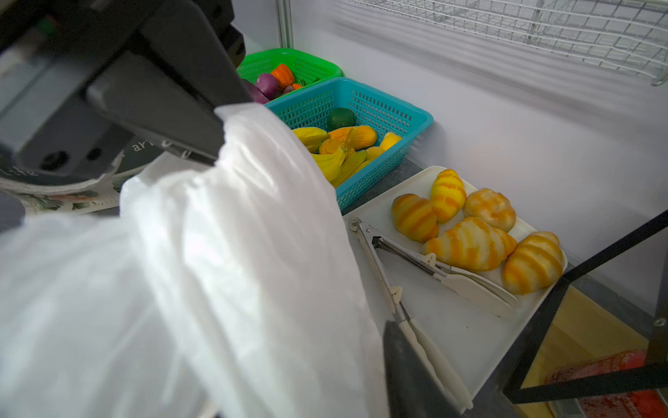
the spot at pixel (421, 351) observed depth: 261 millimetres.
sensor-to-spot at pixel (380, 356) distance: 74 millimetres.
range to the spot at pixel (561, 69): 329 millimetres.
estimated depth of the spot at pixel (356, 179): 333 millimetres.
camera range to the spot at pixel (317, 97): 539 millimetres.
the spot at pixel (421, 351)–the spot at pixel (561, 69) distance: 403 millimetres.
camera-to-spot at pixel (495, 238) distance: 350 millimetres.
